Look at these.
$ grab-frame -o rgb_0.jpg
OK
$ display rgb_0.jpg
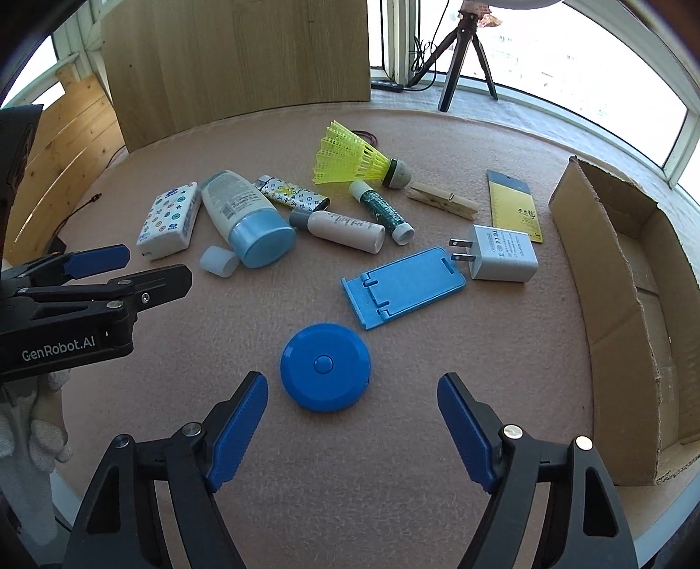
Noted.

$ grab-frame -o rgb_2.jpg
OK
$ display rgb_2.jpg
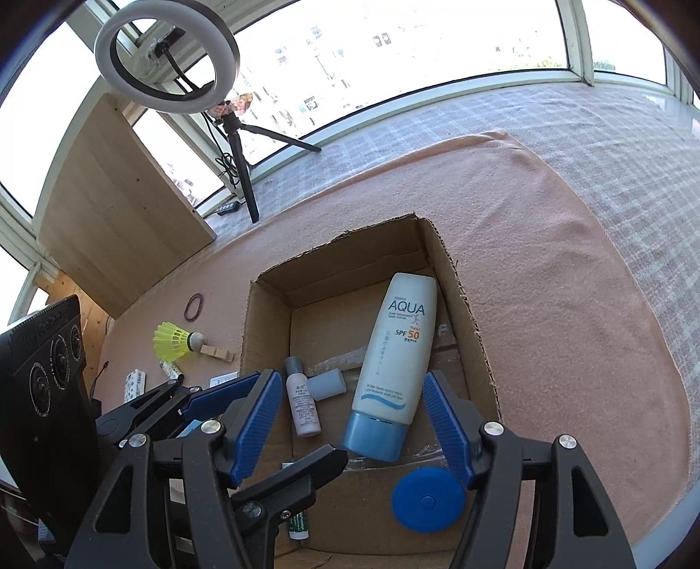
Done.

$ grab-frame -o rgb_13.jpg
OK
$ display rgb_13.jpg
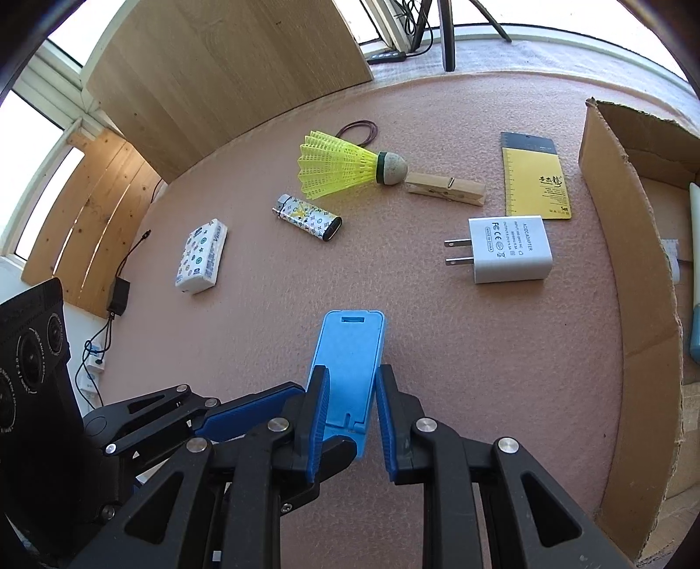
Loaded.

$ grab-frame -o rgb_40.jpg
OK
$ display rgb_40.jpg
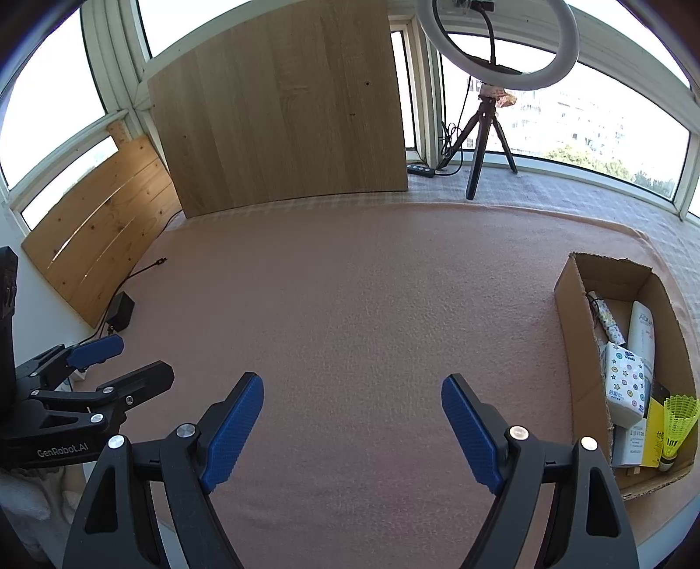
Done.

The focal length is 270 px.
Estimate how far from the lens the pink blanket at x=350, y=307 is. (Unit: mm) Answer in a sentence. I'd estimate 316 millimetres.
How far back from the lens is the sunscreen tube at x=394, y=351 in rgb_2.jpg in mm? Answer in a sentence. It's about 187 millimetres away.
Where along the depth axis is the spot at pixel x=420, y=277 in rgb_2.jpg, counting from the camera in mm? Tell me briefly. Estimated at 209 millimetres.
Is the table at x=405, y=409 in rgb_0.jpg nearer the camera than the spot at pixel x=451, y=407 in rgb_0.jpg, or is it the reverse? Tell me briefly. Should be the spot at pixel x=451, y=407 in rgb_0.jpg.
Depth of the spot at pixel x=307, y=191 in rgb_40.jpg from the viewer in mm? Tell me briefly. Somewhere near 498 millimetres.
